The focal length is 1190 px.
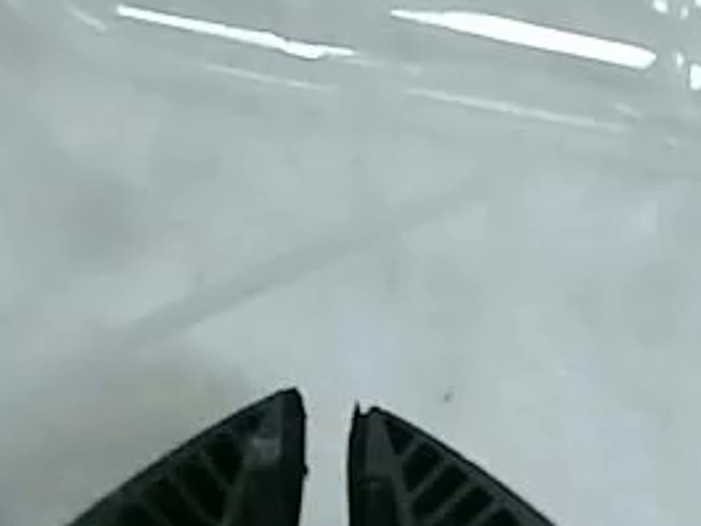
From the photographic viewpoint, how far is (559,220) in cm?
15.9

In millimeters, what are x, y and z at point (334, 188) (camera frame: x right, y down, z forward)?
(-2, -10, 158)

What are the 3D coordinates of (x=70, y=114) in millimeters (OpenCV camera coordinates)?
(-36, -19, 156)

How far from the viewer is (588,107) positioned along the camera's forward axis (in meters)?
0.164

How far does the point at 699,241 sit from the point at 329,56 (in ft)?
0.184

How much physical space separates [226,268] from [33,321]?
0.025m

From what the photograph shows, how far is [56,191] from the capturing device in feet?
0.506

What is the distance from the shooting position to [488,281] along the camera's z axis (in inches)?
6.16

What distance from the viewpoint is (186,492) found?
0.393ft

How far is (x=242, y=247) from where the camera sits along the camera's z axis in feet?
0.512

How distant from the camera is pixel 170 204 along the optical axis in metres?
0.156

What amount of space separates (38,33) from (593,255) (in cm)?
7.8

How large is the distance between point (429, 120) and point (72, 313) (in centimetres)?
5.4

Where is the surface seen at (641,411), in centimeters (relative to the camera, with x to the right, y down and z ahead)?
(3.9, 2.0, 15.8)

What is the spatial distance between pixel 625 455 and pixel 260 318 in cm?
5.2

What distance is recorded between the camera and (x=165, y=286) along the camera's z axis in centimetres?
15.4

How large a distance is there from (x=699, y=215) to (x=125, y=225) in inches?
3.03

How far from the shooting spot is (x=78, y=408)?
0.150 m
